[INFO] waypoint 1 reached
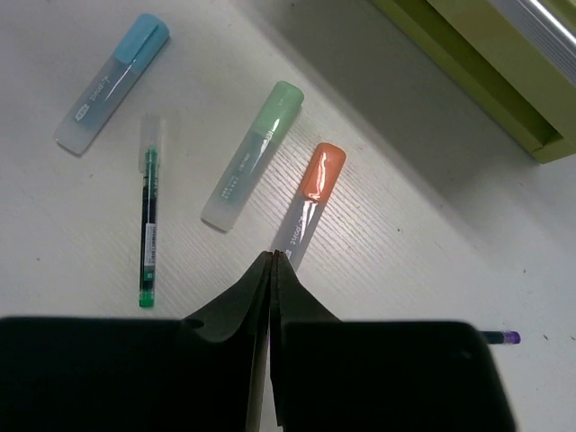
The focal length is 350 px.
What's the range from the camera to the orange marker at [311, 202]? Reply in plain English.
251 millimetres.

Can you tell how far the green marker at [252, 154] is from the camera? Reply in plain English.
Roughly 251 millimetres.

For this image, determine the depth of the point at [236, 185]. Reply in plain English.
Roughly 249 millimetres from the viewpoint.

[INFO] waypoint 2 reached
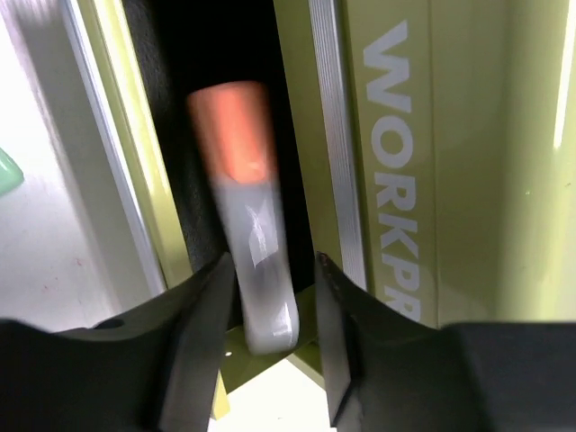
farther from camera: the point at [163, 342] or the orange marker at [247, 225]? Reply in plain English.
The orange marker at [247, 225] is the more distant one.

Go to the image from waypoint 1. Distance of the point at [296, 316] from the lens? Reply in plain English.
Around 82 millimetres.

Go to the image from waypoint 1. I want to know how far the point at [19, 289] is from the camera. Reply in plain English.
Roughly 247 millimetres.

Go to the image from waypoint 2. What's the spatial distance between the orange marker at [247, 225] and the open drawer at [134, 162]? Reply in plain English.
Estimated: 71 millimetres.

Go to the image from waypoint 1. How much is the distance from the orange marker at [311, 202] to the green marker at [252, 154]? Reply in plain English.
approx 54 millimetres

